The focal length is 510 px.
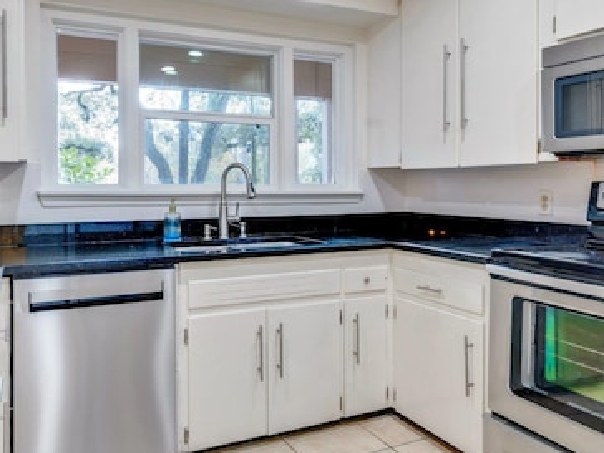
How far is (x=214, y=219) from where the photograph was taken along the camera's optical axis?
8.93ft

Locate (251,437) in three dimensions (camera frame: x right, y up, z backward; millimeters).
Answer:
(-231, -914, -2323)

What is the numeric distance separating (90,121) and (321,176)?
54.6 inches

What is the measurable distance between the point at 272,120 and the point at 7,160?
4.80 ft

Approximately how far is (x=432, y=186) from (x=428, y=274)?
35.5 inches

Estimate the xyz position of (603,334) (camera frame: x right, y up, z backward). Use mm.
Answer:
(941, -332, -1759)

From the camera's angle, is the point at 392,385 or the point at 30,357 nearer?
the point at 30,357

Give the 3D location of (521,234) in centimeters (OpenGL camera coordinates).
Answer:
(105, -3, -261)

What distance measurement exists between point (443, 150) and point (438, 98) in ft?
0.86

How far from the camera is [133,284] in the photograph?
1983 mm

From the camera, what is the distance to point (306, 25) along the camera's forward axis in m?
2.90

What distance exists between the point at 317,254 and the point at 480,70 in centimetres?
113

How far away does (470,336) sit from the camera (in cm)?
220

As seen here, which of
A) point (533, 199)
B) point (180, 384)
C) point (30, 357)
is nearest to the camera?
point (30, 357)

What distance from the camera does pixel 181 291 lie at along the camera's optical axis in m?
2.11

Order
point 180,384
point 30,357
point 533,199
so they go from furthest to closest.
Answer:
point 533,199
point 180,384
point 30,357

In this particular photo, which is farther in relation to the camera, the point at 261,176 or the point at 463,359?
the point at 261,176

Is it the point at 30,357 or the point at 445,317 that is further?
the point at 445,317

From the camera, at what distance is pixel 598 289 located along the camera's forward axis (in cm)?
169

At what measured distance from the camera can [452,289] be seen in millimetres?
2273

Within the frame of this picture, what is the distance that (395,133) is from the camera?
2922mm

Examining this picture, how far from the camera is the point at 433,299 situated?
238 centimetres

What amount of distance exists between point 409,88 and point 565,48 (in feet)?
2.95
